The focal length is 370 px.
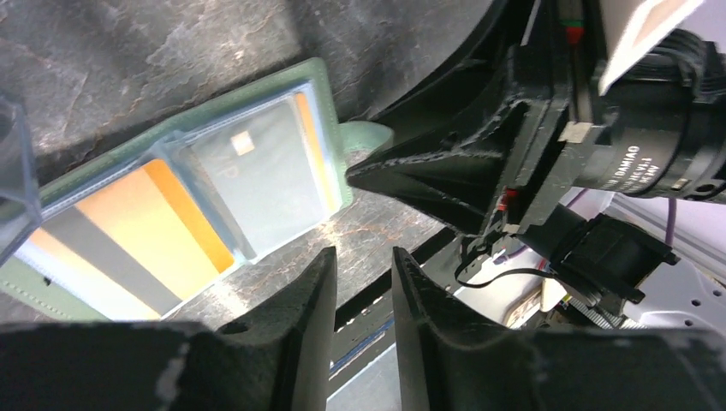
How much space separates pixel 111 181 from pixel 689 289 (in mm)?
427

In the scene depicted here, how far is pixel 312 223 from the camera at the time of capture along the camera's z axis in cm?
23.7

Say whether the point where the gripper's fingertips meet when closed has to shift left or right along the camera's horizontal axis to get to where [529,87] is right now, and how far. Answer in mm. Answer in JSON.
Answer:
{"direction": "right", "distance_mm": 50}

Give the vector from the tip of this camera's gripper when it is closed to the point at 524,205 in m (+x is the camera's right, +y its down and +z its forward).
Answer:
(0.073, -0.019, 0.019)

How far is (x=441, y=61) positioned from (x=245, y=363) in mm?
228

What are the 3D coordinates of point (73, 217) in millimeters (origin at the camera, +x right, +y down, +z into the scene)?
(-118, 4, 146)

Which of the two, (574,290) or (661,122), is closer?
(661,122)

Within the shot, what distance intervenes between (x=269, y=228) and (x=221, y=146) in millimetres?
61

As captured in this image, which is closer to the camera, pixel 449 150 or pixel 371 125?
pixel 449 150

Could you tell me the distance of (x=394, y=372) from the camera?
1.710 ft

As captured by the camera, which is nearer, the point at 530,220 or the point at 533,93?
the point at 533,93

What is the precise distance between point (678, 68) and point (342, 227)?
20.2 centimetres

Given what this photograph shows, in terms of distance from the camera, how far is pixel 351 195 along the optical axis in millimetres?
252

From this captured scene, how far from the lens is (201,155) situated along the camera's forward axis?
0.555 ft

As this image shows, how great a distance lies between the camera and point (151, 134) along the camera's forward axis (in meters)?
0.157

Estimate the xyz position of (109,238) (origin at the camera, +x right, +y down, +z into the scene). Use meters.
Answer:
(-0.113, 0.014, 0.160)

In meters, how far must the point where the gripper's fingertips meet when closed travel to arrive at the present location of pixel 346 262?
0.154

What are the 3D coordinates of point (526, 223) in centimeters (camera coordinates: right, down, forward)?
(7.4, 0.8, 17.5)

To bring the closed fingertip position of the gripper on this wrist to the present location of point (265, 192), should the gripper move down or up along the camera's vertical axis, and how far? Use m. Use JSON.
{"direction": "up", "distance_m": 0.026}

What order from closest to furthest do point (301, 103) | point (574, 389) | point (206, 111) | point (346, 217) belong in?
point (574, 389) → point (206, 111) → point (301, 103) → point (346, 217)

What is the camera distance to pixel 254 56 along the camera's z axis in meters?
0.165

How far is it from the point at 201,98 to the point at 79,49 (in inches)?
1.74

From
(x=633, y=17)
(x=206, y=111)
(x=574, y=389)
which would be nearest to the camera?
(x=574, y=389)

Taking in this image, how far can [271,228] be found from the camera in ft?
0.718

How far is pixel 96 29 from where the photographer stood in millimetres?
127

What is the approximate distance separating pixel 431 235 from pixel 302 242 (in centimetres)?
14.9

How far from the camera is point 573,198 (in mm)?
521
